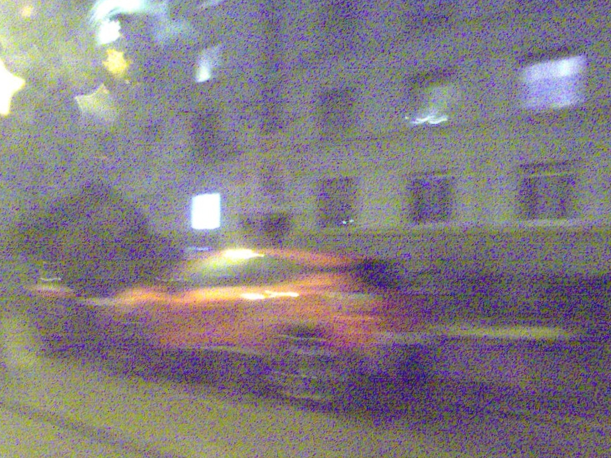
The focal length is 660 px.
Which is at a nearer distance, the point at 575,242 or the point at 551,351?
the point at 551,351

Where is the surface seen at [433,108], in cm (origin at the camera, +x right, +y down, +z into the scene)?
(478, -439, 2483)

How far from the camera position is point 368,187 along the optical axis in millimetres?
21607

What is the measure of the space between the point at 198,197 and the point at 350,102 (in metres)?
8.47

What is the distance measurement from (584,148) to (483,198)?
9.76 feet

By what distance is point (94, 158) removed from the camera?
105 feet

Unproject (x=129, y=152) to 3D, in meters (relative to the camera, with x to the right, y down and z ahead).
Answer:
(-8.09, -3.39, 30.17)

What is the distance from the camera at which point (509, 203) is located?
60.9 feet

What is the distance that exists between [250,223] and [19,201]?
18.2 metres

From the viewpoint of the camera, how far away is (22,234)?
28014 mm

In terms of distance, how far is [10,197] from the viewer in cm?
3741

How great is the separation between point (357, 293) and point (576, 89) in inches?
542

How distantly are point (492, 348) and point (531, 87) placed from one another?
10334 mm

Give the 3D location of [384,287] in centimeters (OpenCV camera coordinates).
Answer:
(79, 57, 665)

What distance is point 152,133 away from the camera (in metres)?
29.4

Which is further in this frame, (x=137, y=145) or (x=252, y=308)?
(x=137, y=145)

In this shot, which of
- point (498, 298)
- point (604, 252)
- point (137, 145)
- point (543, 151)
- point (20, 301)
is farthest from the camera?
point (137, 145)

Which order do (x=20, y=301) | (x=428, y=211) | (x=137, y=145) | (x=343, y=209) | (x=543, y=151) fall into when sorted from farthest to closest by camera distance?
(x=137, y=145), (x=343, y=209), (x=428, y=211), (x=543, y=151), (x=20, y=301)

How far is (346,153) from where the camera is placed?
22.2 meters

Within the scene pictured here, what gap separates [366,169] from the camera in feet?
71.2

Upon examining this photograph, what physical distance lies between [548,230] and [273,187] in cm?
1066

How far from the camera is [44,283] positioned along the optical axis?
949 cm

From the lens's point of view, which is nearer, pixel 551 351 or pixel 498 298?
pixel 551 351
